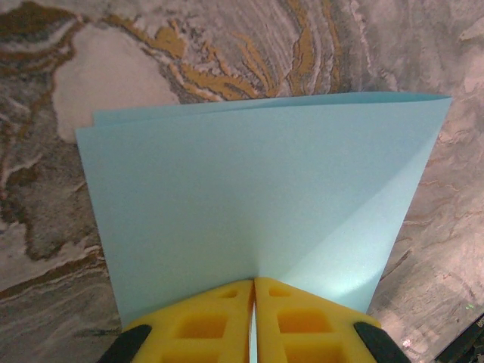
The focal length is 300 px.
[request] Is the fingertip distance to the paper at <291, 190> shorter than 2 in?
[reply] yes
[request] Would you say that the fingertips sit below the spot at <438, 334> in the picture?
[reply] no
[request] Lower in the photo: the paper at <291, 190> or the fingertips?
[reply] the fingertips
